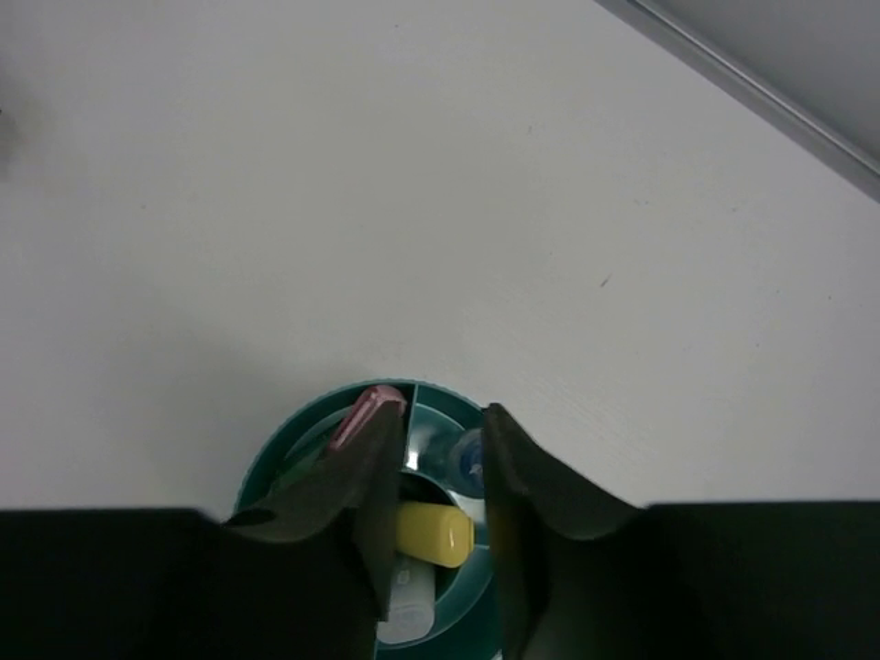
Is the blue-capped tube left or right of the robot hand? right
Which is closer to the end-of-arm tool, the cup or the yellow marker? the yellow marker
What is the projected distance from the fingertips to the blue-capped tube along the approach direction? approx. 1.3 inches
